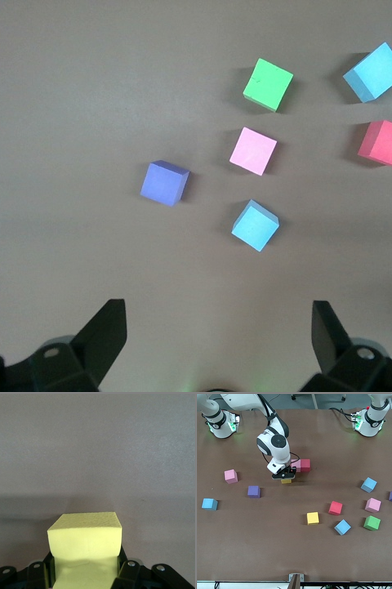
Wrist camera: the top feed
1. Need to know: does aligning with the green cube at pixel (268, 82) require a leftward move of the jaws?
Nope.
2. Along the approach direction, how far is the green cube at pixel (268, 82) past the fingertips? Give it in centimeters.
Approximately 35.4 centimeters.
